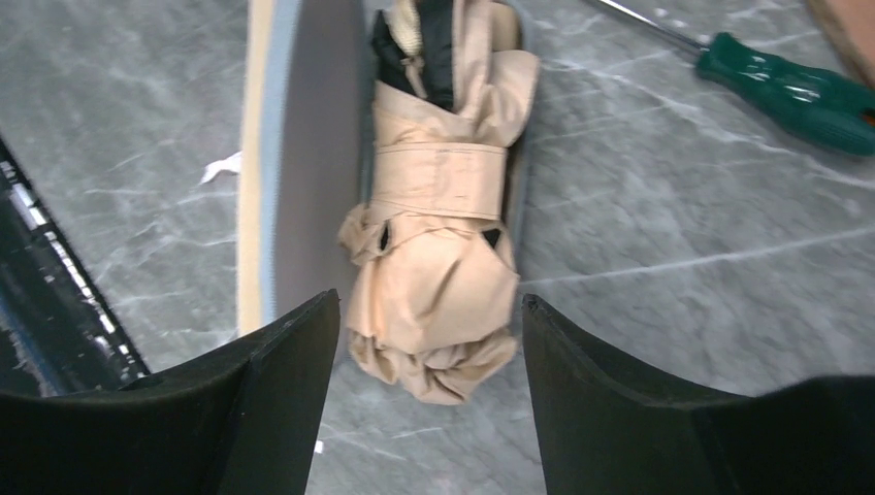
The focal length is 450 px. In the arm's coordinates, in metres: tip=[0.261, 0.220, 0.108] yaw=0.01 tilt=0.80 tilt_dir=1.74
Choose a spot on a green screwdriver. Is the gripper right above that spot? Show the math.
Green screwdriver: pixel (812, 100)
Where the gripper would land: (444, 285)
Gap right in the image ≈ 0.155 m
Gap up in the image ≈ 0.076 m
Image right, in the arm's axes = (cos(yaw), sin(yaw)) = (cos(0.01), sin(0.01)) = (1.000, 0.010)
Image up, in the arm's axes = (-sin(yaw), cos(yaw)) = (-0.010, 1.000)
Move = gap right * image right + gap up * image up = 0.155 * (1.000, 0.010) + 0.076 * (-0.010, 1.000) = (0.154, 0.078) m
Goal = tip + move = (0.261, 0.220) + (0.154, 0.078) = (0.415, 0.298) m
Distance to move = sqrt(0.154^2 + 0.078^2) = 0.173 m
Lined up (within 0.02 m)? 0.173 >= 0.02, so no
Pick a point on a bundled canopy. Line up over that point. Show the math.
Bundled canopy: pixel (423, 237)
Where the gripper would land: (444, 285)
Gap right in the image ≈ -0.009 m
Gap up in the image ≈ 0.018 m
Image right, in the arm's axes = (cos(yaw), sin(yaw)) = (cos(0.01), sin(0.01)) = (1.000, 0.010)
Image up, in the arm's axes = (-sin(yaw), cos(yaw)) = (-0.010, 1.000)
Move = gap right * image right + gap up * image up = -0.009 * (1.000, 0.010) + 0.018 * (-0.010, 1.000) = (-0.009, 0.018) m
Goal = tip + move = (0.261, 0.220) + (-0.009, 0.018) = (0.252, 0.238) m
Distance to move = sqrt((-0.009)^2 + 0.018^2) = 0.02012 m
Already lined up (within 0.02 m)? 0.02012 >= 0.02, so no
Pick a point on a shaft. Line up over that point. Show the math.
Shaft: pixel (684, 41)
Where the gripper would land: (444, 285)
Gap right in the image ≈ 0.107 m
Gap up in the image ≈ 0.110 m
Image right, in the arm's axes = (cos(yaw), sin(yaw)) = (cos(0.01), sin(0.01)) = (1.000, 0.010)
Image up, in the arm's axes = (-sin(yaw), cos(yaw)) = (-0.010, 1.000)
Move = gap right * image right + gap up * image up = 0.107 * (1.000, 0.010) + 0.110 * (-0.010, 1.000) = (0.106, 0.111) m
Goal = tip + move = (0.261, 0.220) + (0.106, 0.111) = (0.367, 0.331) m
Distance to move = sqrt(0.106^2 + 0.111^2) = 0.153 m
Already lined up (within 0.02 m)? 0.153 >= 0.02, so no
